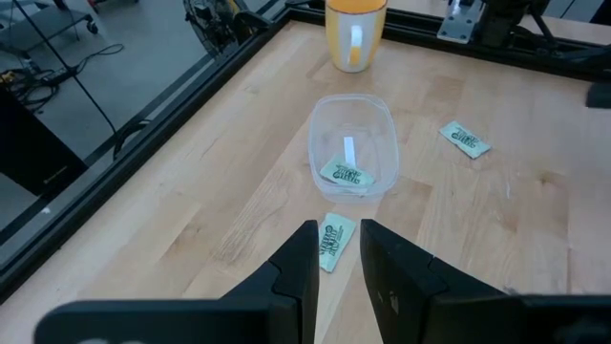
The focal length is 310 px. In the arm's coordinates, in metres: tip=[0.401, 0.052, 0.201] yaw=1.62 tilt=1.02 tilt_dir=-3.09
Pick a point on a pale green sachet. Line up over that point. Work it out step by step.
Pale green sachet: at (456, 134)
Where the gripper would land: (323, 342)
Error right in the picture ≈ 0.183 m
Error up in the picture ≈ 0.240 m
Picture right, in the arm's axes = (cos(yaw), sin(yaw)) = (cos(1.62), sin(1.62)) = (-0.049, 0.999)
Picture up, in the arm's axes = (-sin(yaw), cos(yaw)) = (-0.999, -0.049)
Move = error right × picture right + error up × picture up = 0.183 × (-0.049, 0.999) + 0.240 × (-0.999, -0.049) = (-0.249, 0.171) m
Target = tip + move = (0.401, 0.052) + (-0.249, 0.171) = (0.152, 0.223) m
Distance to move = √((-0.249)² + 0.171²) = 0.302 m
Lined up before moving (within 0.02 m)? 0.302 ≥ 0.02, so no
